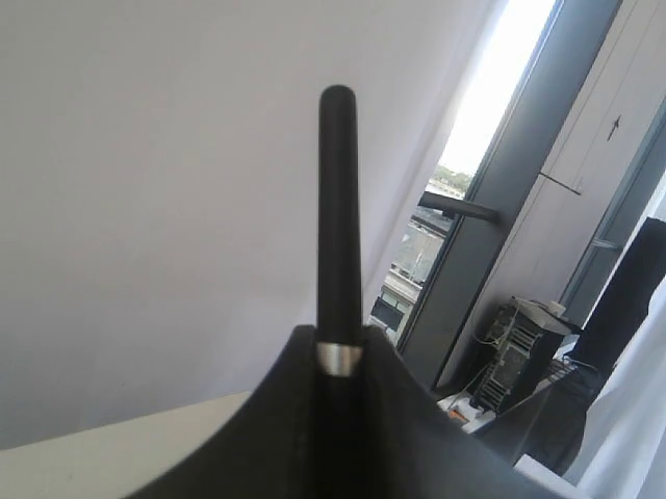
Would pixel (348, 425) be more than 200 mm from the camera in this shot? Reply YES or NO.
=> NO
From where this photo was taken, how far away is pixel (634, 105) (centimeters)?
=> 251.9 cm from the camera.
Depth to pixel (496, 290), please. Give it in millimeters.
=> Somewhere near 2164 mm.
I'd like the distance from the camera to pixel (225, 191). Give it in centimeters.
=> About 44.7 cm.
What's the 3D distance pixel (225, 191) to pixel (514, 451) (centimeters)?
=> ~186.3 cm
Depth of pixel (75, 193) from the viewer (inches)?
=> I'd say 13.9 in.
